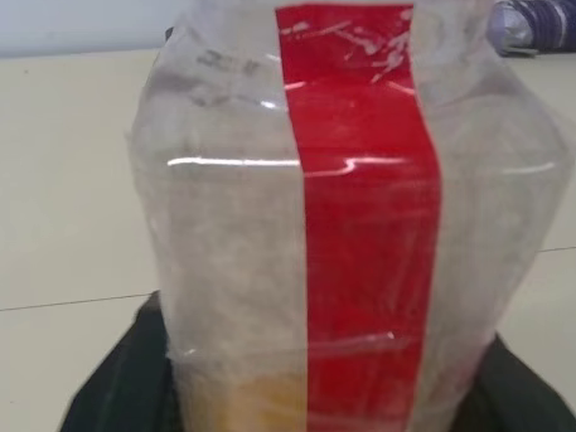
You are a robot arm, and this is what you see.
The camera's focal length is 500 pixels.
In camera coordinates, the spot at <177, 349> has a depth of 6.4 cm.
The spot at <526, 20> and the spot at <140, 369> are 50.4 cm apart.
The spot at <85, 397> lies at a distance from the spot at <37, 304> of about 16.3 cm.
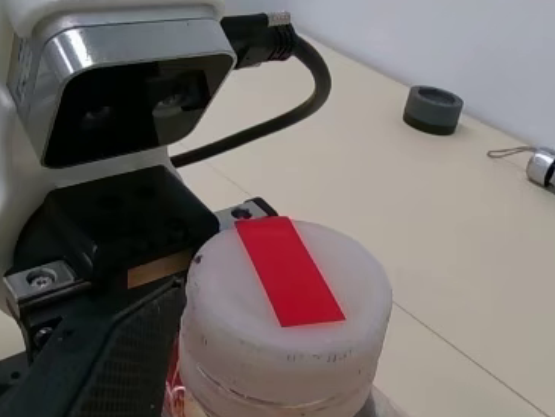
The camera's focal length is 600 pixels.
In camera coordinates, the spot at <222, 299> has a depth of 12.1 cm.
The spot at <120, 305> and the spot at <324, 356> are 4.3 cm apart.
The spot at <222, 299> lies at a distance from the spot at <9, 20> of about 7.1 cm.
